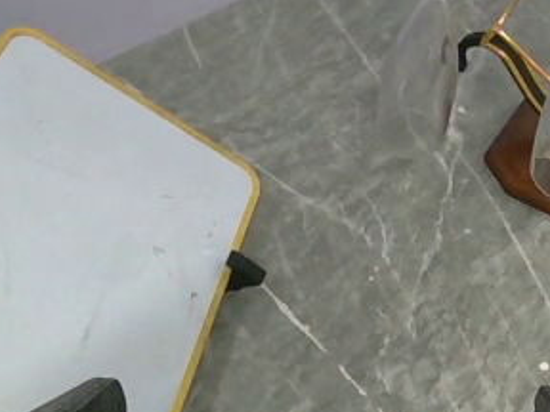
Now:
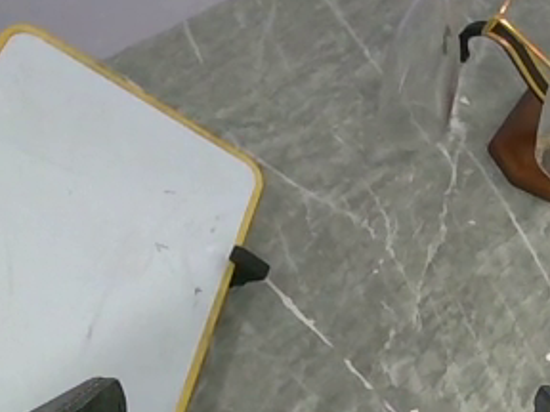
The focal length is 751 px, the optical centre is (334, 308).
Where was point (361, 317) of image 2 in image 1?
[356, 324]
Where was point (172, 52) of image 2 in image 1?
[172, 56]
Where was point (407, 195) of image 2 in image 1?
[404, 203]
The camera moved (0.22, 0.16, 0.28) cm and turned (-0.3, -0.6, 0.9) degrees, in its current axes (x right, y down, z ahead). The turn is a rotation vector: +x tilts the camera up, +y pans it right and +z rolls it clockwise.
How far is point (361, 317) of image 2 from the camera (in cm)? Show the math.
In image 1: (356, 324)
Lens distortion: small
Corrected for the turn = (356, 324) rotated by (0.3, 0.6, -0.9) degrees = (364, 320)
Shift in x = 364 − 361 = 3 px, too small to triangulate
Depth by eye ≈ 55.6 cm
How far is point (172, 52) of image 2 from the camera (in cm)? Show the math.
In image 1: (172, 56)
Lens distortion: small
Corrected for the turn = (172, 56) rotated by (0.3, 0.6, -0.9) degrees = (176, 55)
Shift in x = 176 − 172 = 4 px, too small to triangulate
Depth by eye ≈ 70.7 cm
